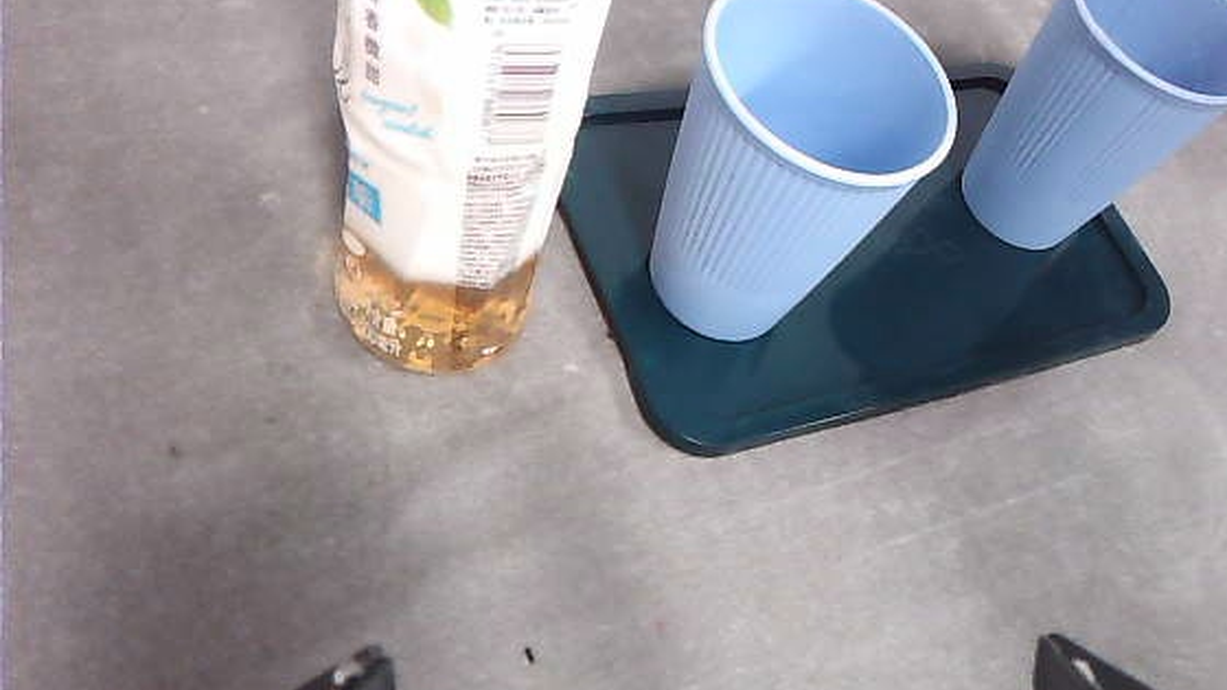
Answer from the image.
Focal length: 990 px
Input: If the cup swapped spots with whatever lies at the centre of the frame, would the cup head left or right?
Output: left
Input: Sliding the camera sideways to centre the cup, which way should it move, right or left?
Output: right
